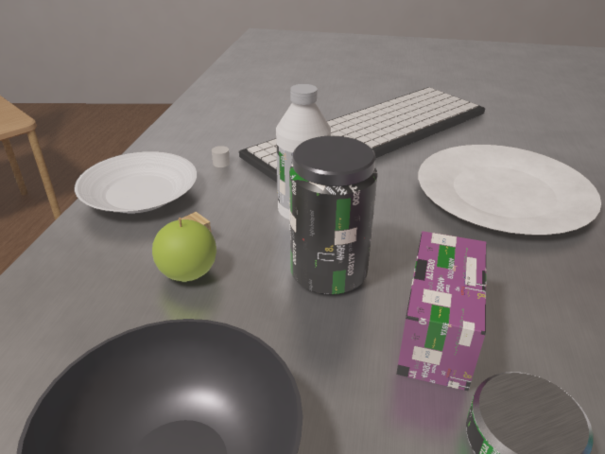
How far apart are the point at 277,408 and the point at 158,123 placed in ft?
2.066

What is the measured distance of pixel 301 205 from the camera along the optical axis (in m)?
0.489

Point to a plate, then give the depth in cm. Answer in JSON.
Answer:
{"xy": [509, 189], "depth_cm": 71.0}

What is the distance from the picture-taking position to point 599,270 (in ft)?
1.897

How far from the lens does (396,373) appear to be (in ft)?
1.501

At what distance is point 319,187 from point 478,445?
9.61 inches

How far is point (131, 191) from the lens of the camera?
27.60 inches

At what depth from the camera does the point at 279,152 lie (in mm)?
614

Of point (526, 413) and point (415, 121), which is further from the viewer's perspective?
point (415, 121)

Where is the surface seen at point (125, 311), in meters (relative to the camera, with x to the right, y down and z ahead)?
(-0.178, 0.085, 0.521)

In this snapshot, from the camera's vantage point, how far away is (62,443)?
0.372 m

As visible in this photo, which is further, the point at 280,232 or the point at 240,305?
the point at 280,232

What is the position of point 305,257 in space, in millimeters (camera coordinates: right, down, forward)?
(3, 31, 519)

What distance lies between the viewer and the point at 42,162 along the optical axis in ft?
6.261

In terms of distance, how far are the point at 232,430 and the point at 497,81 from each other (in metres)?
0.922

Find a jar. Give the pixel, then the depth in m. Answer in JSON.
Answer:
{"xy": [331, 213], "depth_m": 0.478}

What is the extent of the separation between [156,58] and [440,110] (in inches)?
97.94

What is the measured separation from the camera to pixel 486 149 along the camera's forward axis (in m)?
0.787

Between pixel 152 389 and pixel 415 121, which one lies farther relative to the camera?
pixel 415 121
